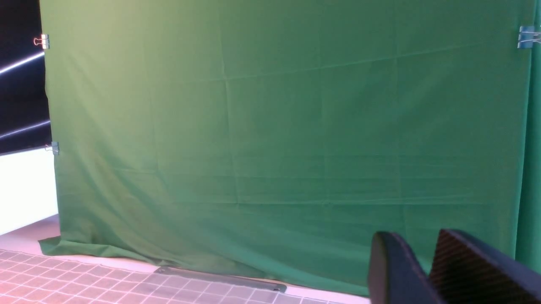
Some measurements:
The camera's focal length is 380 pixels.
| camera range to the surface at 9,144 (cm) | 104.7 |
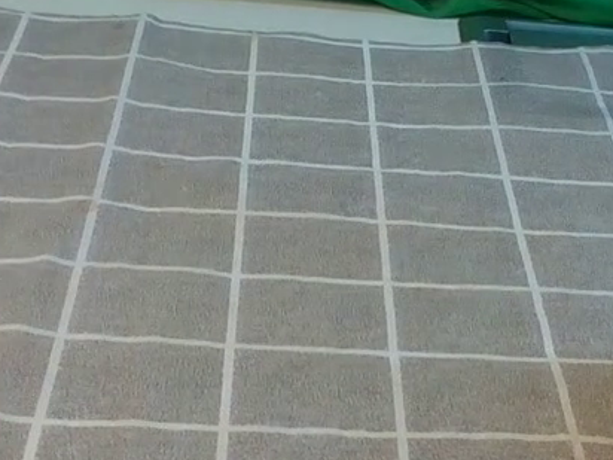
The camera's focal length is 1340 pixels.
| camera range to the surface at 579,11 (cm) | 61.9 |
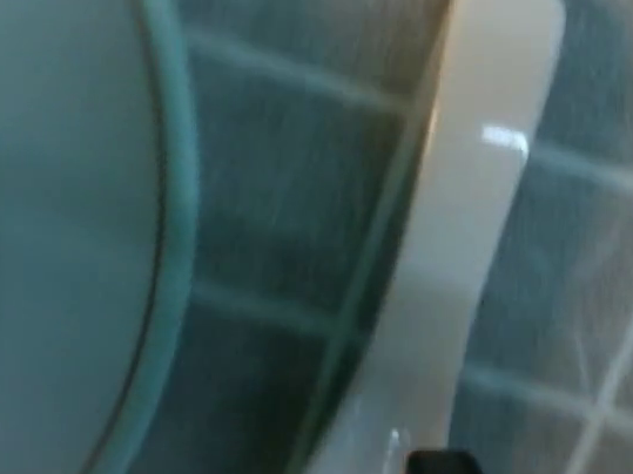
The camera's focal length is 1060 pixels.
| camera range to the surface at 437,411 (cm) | 18.4 |
